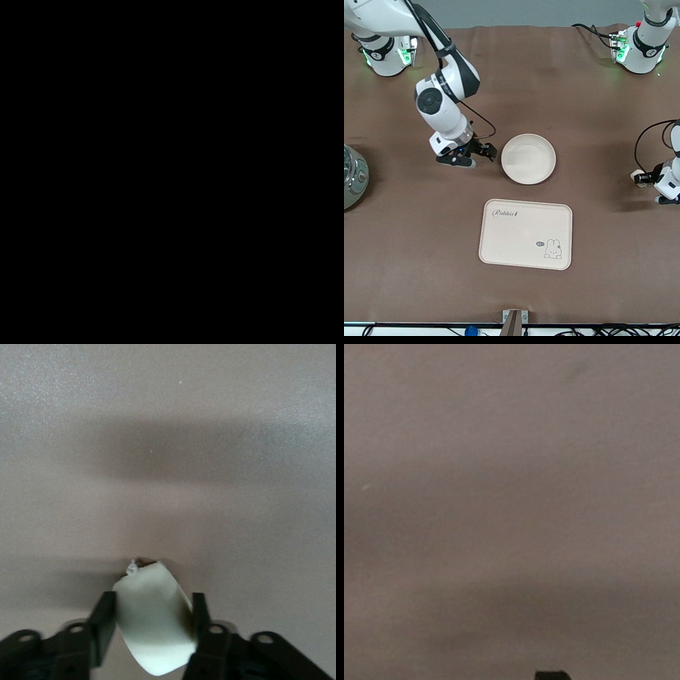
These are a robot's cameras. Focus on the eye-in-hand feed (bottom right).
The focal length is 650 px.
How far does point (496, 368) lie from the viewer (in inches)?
7.45

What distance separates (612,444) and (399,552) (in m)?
0.07

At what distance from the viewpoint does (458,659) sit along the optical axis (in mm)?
208

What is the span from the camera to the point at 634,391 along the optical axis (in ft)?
0.62

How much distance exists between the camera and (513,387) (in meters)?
0.19

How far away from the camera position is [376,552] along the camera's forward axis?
203 millimetres

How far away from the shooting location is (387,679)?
0.696 feet

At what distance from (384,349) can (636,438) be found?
7.8 cm

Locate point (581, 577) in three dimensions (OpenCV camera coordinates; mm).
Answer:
(19, 19, 200)

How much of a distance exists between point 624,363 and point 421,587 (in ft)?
0.30

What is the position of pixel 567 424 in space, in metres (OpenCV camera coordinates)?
(0.016, -0.025, 0.191)

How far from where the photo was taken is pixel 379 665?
211 millimetres

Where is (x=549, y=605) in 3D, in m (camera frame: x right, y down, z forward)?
(0.010, 0.028, 0.203)

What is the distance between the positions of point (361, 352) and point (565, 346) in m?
0.06

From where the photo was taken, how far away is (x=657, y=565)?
0.20 metres

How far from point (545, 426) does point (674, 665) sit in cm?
7.9

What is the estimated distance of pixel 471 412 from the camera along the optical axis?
192 millimetres

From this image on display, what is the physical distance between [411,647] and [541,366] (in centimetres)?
9.7
